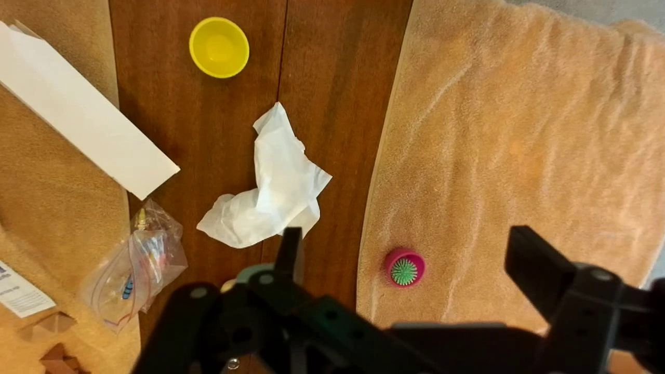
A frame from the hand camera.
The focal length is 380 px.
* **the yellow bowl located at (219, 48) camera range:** 42 centimetres.
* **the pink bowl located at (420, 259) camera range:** 56 centimetres.
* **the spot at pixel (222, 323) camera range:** 11 centimetres.
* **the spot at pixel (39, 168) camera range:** 42 centimetres.
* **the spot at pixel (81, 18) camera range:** 39 centimetres.
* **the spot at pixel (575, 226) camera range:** 65 centimetres.
